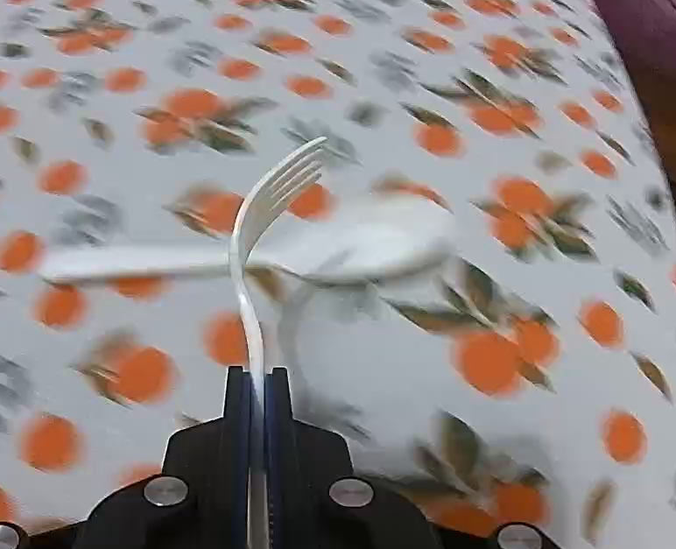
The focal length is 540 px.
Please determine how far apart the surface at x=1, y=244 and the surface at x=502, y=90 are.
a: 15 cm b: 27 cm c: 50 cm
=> b: 27 cm
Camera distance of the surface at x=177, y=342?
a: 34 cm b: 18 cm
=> b: 18 cm
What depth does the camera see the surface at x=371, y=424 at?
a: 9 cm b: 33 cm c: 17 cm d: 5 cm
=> c: 17 cm
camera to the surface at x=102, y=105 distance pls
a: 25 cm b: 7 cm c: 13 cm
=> a: 25 cm
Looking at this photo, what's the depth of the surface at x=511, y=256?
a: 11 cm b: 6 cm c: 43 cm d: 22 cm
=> d: 22 cm
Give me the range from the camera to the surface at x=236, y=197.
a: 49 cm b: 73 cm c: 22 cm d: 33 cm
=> c: 22 cm
